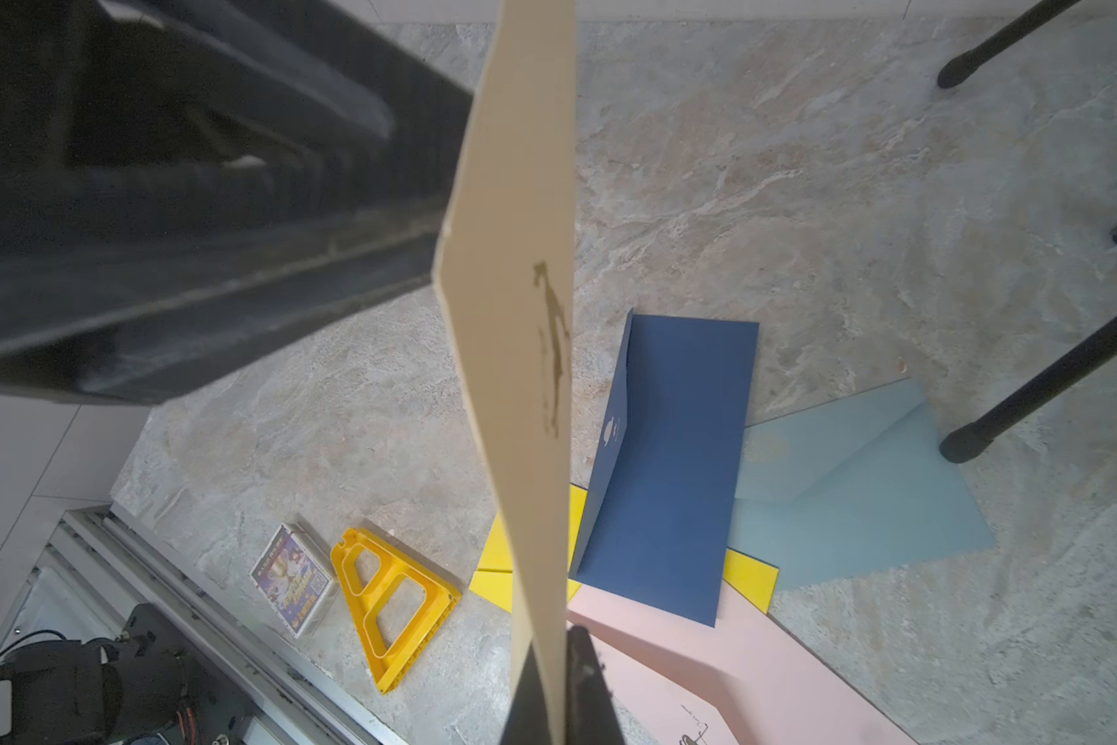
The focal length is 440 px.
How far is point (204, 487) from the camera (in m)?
0.52
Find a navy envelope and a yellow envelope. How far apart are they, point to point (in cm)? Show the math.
Navy envelope: at (652, 537), depth ≈ 34.5 cm
Yellow envelope: at (753, 578), depth ≈ 32.0 cm
Offset across the image ≈ 7.1 cm
Depth offset = 34.5 − 32.0 = 2.5 cm
Distance = √(offset across the image² + depth offset²) = √(7.1² + 2.5²) = 7.5 cm
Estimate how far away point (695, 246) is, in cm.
40.6
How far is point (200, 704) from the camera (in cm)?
42.3
